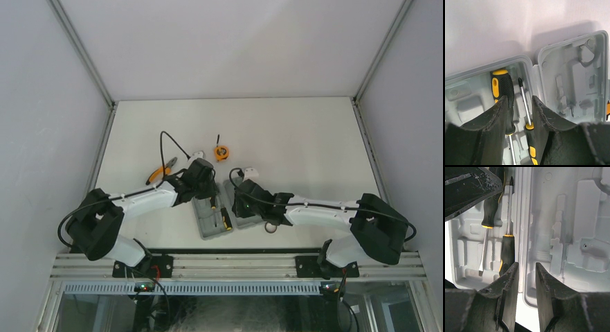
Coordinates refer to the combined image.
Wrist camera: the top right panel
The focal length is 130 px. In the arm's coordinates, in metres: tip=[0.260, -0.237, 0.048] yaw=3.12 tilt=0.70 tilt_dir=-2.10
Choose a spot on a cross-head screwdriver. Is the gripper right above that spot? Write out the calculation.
Cross-head screwdriver: pixel (525, 103)
Spot straight below the gripper: (514, 94)
Offset right in the image ≈ 0.017 m
Offset up in the image ≈ -0.018 m
Image right, in the arm's axes = (cos(yaw), sin(yaw)) = (cos(3.12), sin(3.12)) = (-1.000, 0.022)
Image up, in the arm's axes = (-sin(yaw), cos(yaw)) = (-0.022, -1.000)
Move = offset right × image right + offset up × image up = 0.017 × (-1.000, 0.022) + (-0.018) × (-0.022, -1.000) = (-0.017, 0.018) m
New position = tip + move = (0.260, -0.237) + (-0.017, 0.018) = (0.243, -0.219) m
Distance to move = √((-0.017)² + 0.018²) = 0.025 m
Lined up (within 0.02 m)? 0.025 ≥ 0.02, so no
